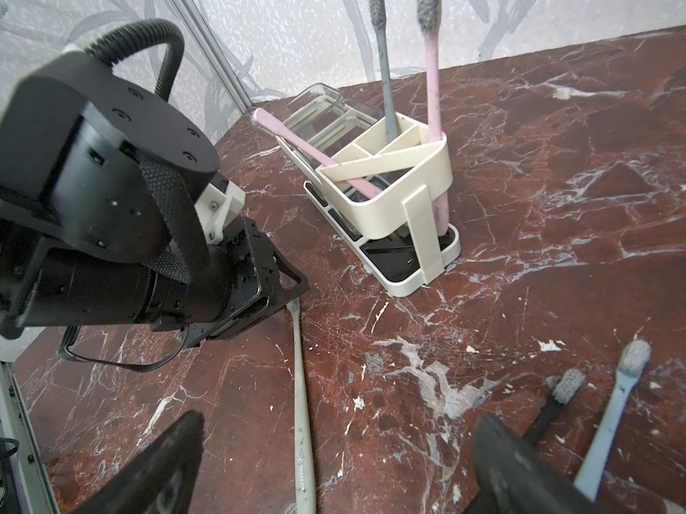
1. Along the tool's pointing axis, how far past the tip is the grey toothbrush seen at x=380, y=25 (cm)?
18.1 centimetres
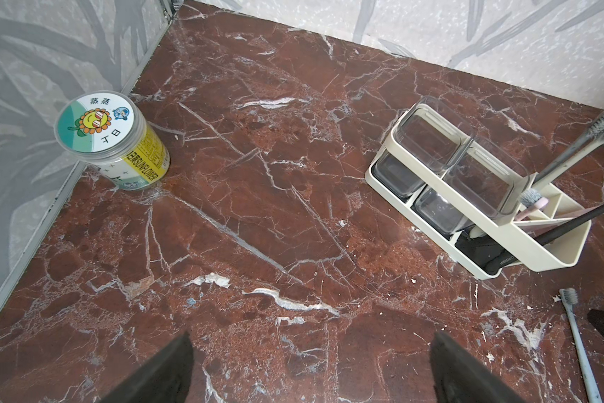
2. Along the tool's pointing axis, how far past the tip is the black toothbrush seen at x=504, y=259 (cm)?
18.7 centimetres
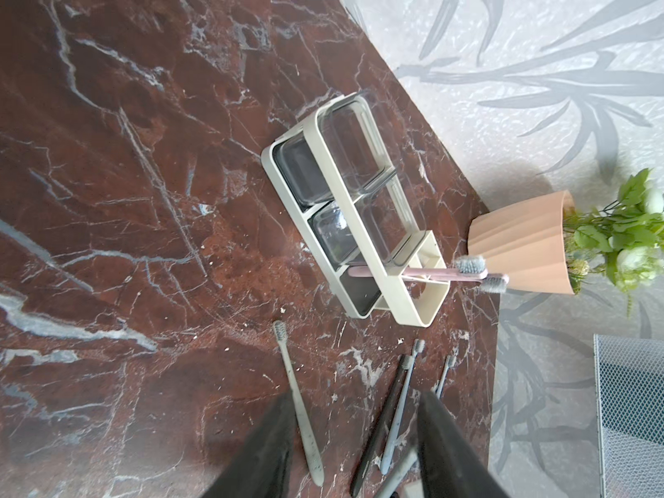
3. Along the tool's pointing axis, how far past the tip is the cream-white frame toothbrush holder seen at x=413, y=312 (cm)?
16.6 centimetres
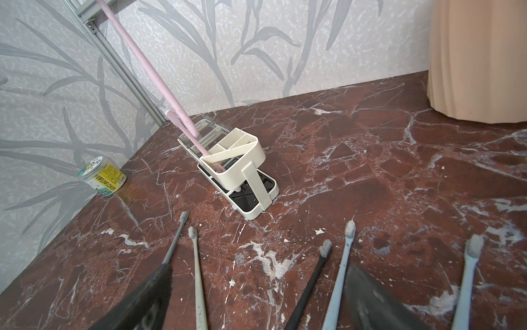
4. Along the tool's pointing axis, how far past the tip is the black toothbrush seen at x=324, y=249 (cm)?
10.5 centimetres
